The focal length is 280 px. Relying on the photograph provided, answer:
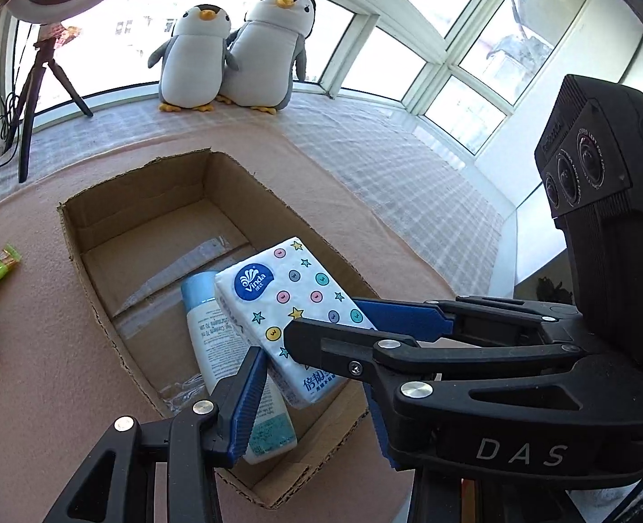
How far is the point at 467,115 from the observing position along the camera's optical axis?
3.858 feet

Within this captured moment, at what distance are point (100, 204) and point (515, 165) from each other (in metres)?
1.547

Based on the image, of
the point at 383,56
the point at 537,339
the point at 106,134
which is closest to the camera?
the point at 537,339

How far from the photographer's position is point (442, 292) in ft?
1.217

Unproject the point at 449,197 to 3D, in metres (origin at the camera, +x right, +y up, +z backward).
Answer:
(0.327, 0.167, -0.647)

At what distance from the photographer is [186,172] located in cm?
24.4

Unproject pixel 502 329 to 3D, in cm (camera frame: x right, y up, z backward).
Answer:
(8.1, -2.9, -10.3)

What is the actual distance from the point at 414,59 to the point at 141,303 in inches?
54.87

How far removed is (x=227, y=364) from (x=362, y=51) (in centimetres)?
103.6

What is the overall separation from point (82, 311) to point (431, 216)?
0.563 metres

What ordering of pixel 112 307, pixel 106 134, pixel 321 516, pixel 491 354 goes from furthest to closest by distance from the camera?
pixel 106 134, pixel 112 307, pixel 321 516, pixel 491 354

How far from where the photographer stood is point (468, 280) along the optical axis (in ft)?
1.429

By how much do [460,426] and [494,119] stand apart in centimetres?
157.7

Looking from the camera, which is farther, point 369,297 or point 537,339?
point 369,297

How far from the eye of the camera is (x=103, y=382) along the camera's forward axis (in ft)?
0.462

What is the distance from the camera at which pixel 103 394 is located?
0.136 meters

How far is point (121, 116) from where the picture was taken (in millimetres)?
339

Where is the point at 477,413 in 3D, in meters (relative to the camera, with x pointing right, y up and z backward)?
(0.029, -0.027, -0.040)

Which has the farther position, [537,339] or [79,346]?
[79,346]

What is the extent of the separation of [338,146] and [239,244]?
36.8cm

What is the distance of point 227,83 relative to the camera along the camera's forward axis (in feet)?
1.442

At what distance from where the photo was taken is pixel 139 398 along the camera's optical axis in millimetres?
148
